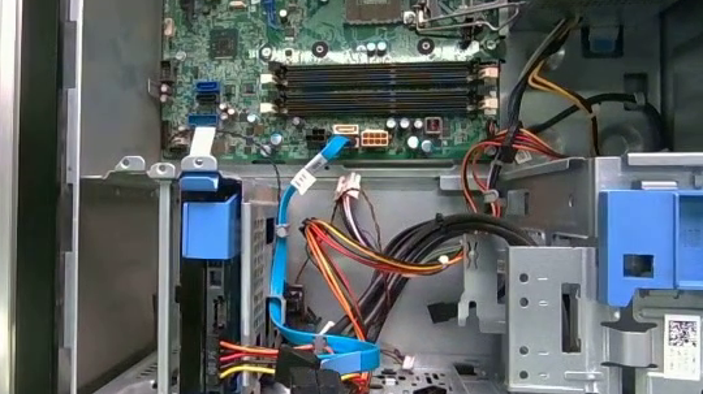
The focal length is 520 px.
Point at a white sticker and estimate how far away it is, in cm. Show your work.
Location: (681, 358)
Opposite edges: (682, 315), (682, 379)
Size in the image = 379 - 315 = 64 px
Physical size: about 2.6 cm
Distance from the camera = focal length * physical size / size in the image = 520 * 2.6 / 64 = 21.1 cm
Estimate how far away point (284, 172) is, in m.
0.39
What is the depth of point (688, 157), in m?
0.20
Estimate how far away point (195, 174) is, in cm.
24.1
